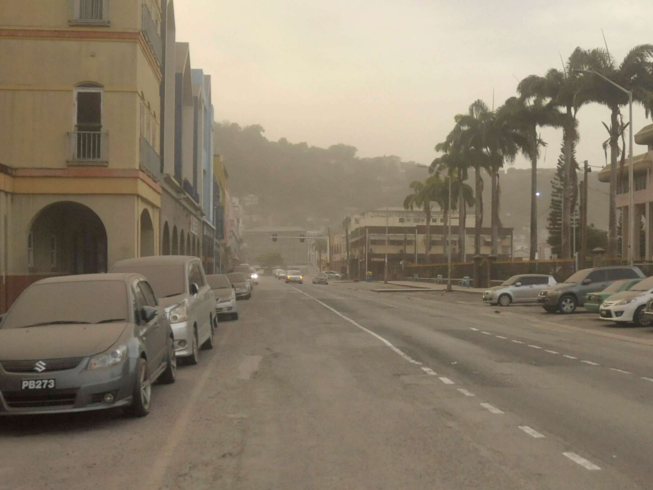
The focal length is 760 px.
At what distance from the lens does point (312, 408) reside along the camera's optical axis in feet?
31.1

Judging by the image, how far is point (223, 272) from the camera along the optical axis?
74546 mm

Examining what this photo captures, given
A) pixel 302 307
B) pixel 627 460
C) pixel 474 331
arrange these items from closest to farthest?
pixel 627 460, pixel 474 331, pixel 302 307

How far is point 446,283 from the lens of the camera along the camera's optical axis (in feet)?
242

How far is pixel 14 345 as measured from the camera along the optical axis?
851cm

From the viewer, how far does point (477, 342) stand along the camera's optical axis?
17.8 m

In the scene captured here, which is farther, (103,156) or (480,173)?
(480,173)

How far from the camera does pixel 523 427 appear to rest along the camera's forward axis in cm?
825

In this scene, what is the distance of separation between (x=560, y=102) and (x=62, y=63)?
37.2m

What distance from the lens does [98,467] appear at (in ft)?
22.3

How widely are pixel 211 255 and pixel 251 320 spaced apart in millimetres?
36364

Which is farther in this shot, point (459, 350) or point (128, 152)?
point (128, 152)

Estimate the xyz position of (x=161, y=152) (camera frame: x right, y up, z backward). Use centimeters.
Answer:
(-714, 398, -3291)

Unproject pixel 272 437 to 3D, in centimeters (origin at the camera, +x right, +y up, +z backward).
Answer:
(-56, -198, -788)

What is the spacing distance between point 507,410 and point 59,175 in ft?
56.5

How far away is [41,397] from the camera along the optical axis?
321 inches

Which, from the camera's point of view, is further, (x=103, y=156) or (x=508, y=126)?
(x=508, y=126)

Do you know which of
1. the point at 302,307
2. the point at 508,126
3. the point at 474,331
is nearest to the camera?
the point at 474,331

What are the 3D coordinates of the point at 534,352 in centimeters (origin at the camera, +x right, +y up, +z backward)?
(429, -222, -1579)

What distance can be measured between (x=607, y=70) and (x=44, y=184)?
35.9m

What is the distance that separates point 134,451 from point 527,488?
3.72 m

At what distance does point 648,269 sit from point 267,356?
3091cm

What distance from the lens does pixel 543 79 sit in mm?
54188
